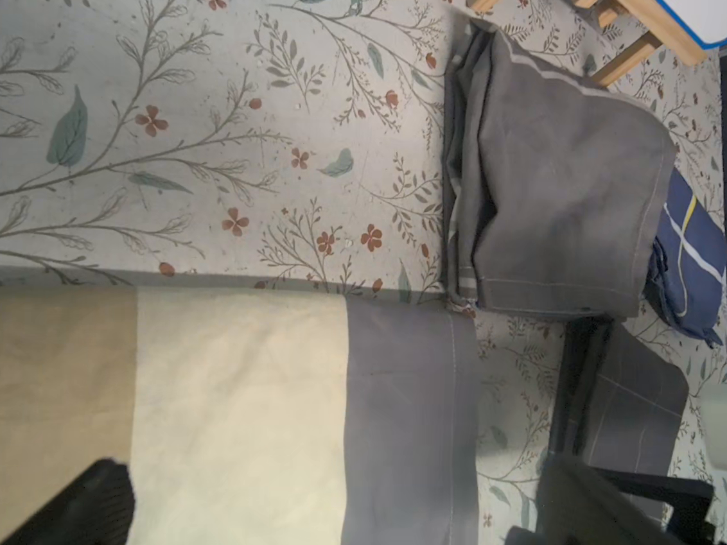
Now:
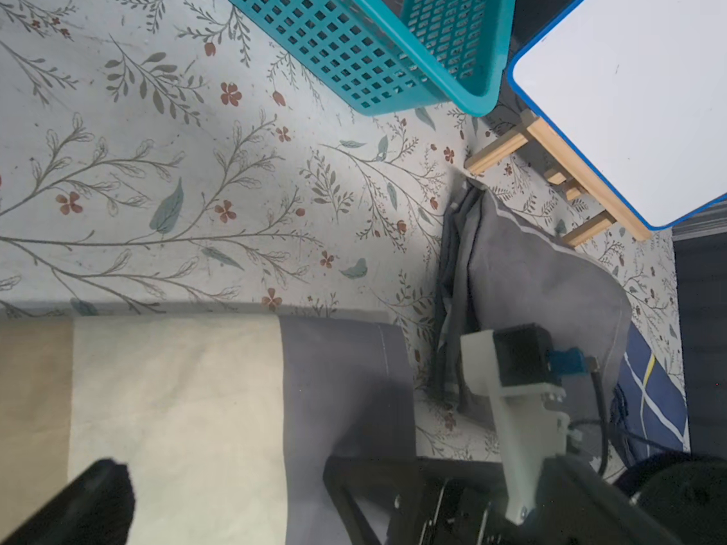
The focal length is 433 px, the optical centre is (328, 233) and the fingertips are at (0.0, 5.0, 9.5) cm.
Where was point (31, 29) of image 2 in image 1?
out of view
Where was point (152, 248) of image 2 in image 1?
[58, 189]
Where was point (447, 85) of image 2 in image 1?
out of view
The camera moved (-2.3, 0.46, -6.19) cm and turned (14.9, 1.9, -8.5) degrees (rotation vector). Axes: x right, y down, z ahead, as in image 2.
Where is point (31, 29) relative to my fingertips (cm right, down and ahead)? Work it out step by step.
Same point in image 1: out of view, so can't triangulate
Estimated depth ≈ 23.3 cm
Right of the camera ≈ -16.0 cm
Down from the camera ≈ -10.3 cm
Offset = (right, down, depth) - fingertips = (-16.0, -10.3, 23.3) - (0.0, 5.0, 9.5) = (-16.0, -15.3, 13.8) cm
Would the fingertips close on that exact spot? no
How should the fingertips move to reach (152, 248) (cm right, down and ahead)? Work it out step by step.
Same point in image 1: (58, 189)
Lens distortion: small
Corrected for the turn = (58, 189) rotated by (-14.9, -1.9, 8.5) degrees = (40, 261)
Disparity in x = 40 - 152 = -112 px
Pixels from centre = 40 - 328 = -288 px
Depth = (focal length * move right - pixels from centre * move ahead) / disparity = (433 * (-2.3) - (-288) * (-6.19)) / (-112) = (-995.9 - 1782.72) / (-112) = -2778.62 / (-112) = 24.8 cm
Right of the camera = (x - centre x) * depth / focal length = (152 - 328) * 24.8 / 433 = -10.1 cm
Down from the camera = (y - centre y) * depth / focal length = (248 - 233) * 24.8 / 433 = 0.9 cm
Offset = (right, down, depth) - fingertips = (-10.1, 0.9, 24.8) - (0.0, 5.0, 9.5) = (-10.1, -4.1, 15.3) cm
Would the fingertips close on that exact spot? no
